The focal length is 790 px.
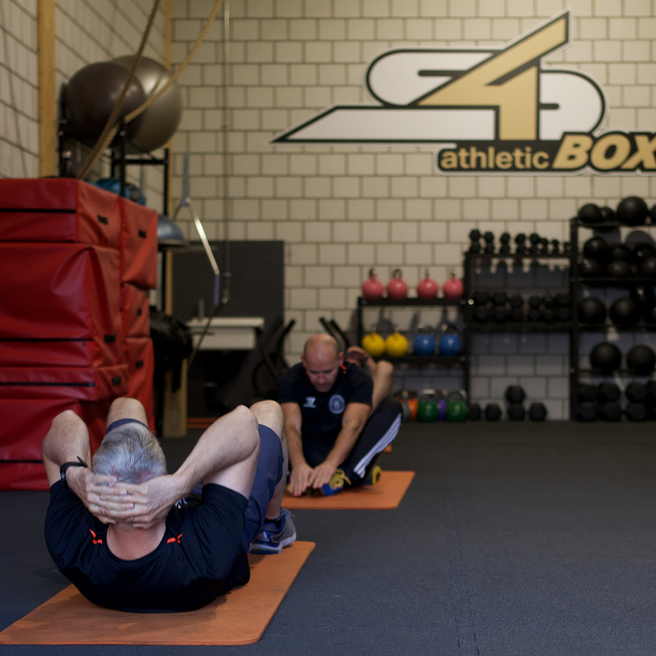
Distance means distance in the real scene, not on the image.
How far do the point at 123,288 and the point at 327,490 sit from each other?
1.77 m

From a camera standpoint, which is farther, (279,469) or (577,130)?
(577,130)

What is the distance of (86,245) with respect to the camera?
411 centimetres

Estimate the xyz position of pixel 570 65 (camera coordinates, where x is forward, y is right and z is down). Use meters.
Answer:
(7.95, 2.44, -2.64)

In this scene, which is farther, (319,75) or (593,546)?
(319,75)

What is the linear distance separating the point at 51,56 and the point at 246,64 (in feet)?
9.83

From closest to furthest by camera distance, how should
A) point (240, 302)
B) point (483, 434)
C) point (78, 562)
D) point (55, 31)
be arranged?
point (78, 562), point (55, 31), point (483, 434), point (240, 302)

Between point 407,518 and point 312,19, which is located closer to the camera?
point 407,518

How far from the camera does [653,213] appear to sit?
756 centimetres

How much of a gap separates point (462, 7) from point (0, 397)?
6.12m

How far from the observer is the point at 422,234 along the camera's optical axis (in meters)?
8.02

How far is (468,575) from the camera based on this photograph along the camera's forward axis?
8.82 feet

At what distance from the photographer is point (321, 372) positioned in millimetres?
3873

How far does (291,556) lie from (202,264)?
17.7ft

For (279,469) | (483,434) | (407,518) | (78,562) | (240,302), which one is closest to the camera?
(78,562)

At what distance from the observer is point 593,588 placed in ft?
8.33

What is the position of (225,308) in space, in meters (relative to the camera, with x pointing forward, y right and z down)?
(7.94, -1.03, -0.19)

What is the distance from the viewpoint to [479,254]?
7664mm

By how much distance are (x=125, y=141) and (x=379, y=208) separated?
3284 millimetres

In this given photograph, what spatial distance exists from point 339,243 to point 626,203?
280 centimetres

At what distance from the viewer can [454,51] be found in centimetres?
797

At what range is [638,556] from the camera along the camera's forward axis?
2.93 metres

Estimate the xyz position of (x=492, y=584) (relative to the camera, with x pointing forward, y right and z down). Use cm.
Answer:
(259, 54, 84)
